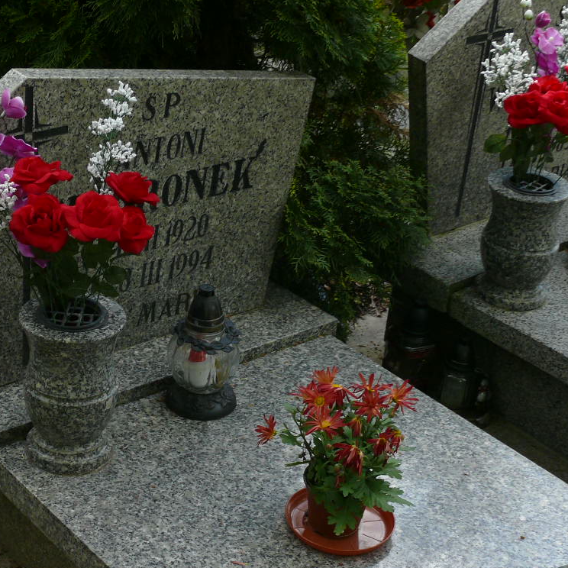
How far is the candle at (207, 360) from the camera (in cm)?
209.9
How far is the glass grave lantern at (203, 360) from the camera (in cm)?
209.9
